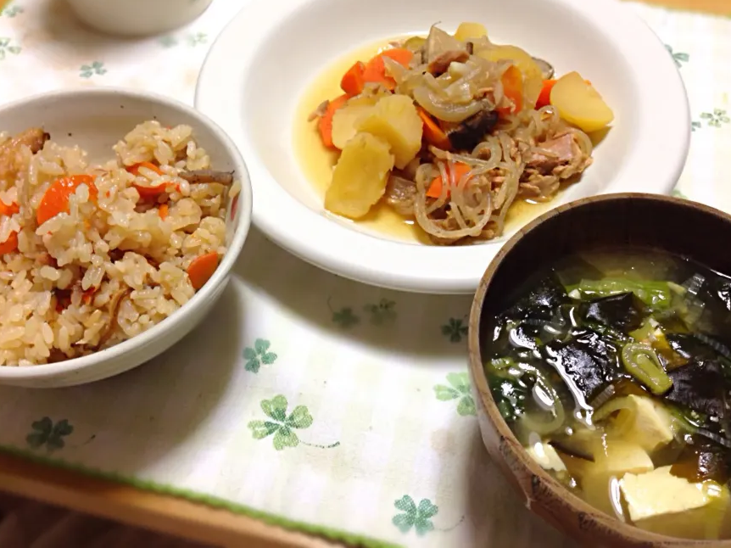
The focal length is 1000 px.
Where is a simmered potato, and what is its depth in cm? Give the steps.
Position in the image: (359, 176)
Edges: (341, 215), (377, 137)
Size in pixels = √((377 − 341)² + (215 − 137)²) = 86 px
True size ≈ 3.6 cm
Depth = focal length × true size ÷ size in pixels = 1000 × 3.6 ÷ 86 = 41.9 cm
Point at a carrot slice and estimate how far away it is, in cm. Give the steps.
Position in the image: (63, 196)
Edges: (36, 214), (92, 176)
Size in pixels = √((92 − 36)² + (214 − 176)²) = 68 px
True size ≈ 2.3 cm
Depth = focal length × true size ÷ size in pixels = 1000 × 2.3 ÷ 68 = 33.8 cm
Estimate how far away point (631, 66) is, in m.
0.44
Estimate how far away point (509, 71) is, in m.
0.45
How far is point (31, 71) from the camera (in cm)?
47.2
